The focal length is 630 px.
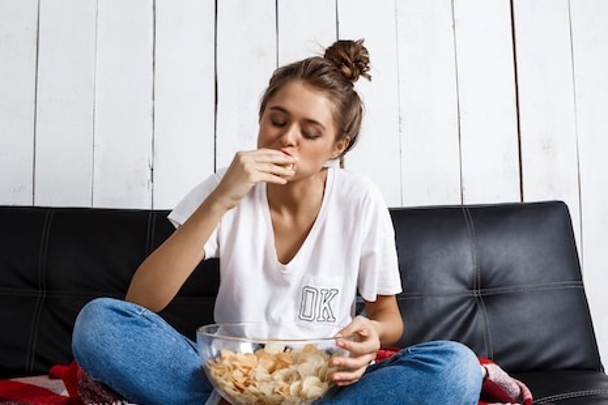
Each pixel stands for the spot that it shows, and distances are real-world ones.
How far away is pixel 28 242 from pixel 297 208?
748mm

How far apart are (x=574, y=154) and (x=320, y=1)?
0.97 m

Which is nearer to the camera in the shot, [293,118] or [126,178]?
[293,118]

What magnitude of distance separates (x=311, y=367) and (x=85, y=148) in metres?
1.30

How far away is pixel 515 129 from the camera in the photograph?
82.7 inches

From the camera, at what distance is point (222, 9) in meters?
2.03

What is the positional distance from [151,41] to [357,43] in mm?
838

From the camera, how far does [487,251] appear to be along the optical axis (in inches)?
67.5

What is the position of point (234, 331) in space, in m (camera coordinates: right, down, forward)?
(-0.13, 0.24, 1.17)

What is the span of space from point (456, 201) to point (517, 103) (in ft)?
1.26

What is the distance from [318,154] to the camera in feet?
4.55

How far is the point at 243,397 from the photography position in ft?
3.23

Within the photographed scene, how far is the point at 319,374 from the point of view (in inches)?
38.7

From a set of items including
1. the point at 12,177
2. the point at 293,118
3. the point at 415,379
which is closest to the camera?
the point at 415,379

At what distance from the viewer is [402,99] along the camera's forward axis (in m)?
2.07

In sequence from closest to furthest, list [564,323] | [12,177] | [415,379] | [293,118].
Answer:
[415,379], [293,118], [564,323], [12,177]

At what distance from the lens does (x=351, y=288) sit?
1410 mm

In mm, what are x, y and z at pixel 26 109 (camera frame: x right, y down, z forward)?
(-889, -300, 1975)

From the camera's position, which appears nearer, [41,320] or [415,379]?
[415,379]

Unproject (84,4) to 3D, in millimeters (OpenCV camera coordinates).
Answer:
(-709, -639, 2003)

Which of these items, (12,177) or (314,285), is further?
(12,177)

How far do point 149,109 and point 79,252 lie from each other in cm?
56

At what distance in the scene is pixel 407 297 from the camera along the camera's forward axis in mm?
1669
